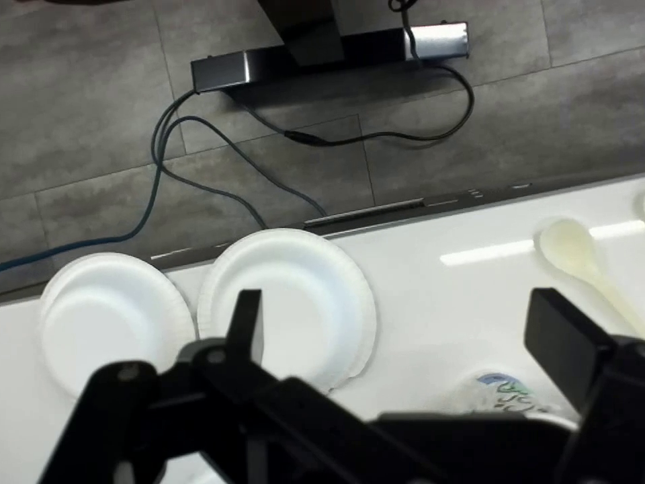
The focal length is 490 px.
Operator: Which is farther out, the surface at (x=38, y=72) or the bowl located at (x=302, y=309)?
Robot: The surface at (x=38, y=72)
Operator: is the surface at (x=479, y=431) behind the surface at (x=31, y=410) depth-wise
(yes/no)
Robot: No
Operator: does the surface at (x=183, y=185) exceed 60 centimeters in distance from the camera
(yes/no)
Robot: Yes
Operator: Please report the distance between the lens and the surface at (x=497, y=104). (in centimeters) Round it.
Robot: About 113 centimeters
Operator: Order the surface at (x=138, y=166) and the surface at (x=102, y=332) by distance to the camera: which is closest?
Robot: The surface at (x=102, y=332)
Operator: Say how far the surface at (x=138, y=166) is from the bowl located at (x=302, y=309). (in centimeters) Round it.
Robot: About 102 centimeters
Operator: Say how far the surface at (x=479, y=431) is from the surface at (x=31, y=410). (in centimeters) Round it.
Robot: About 50 centimeters
